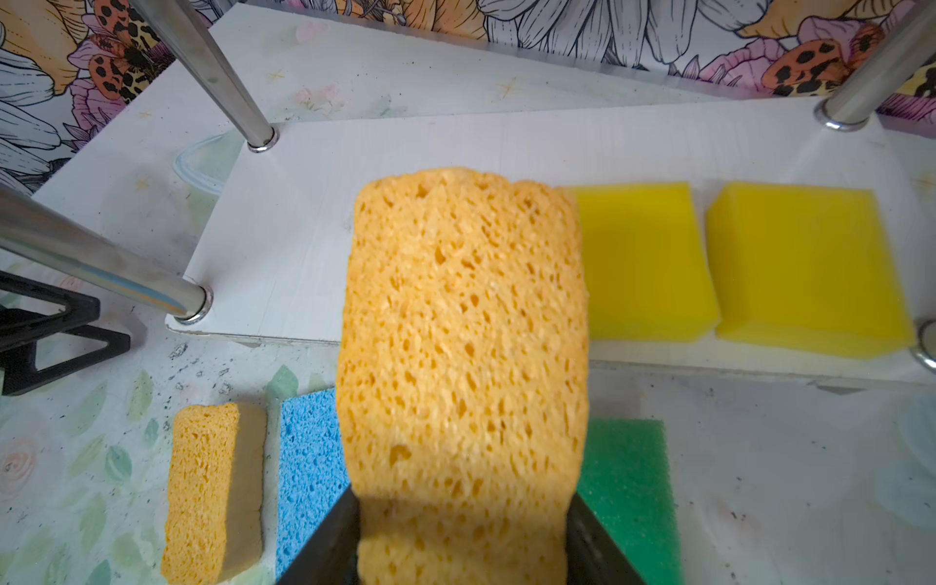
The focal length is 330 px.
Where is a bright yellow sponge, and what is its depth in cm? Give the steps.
Location: (651, 293)
Edge pixels: (636, 184), (656, 340)
Apparent size = √((656 − 636)² + (340 − 184)²) = 157 px
Physical size ≈ 8.8 cm
Distance = focal length × physical size ÷ apparent size = 330 × 8.8 ÷ 157 = 18.5 cm
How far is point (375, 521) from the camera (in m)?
0.075
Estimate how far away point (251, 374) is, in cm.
29.2
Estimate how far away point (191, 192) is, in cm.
39.2
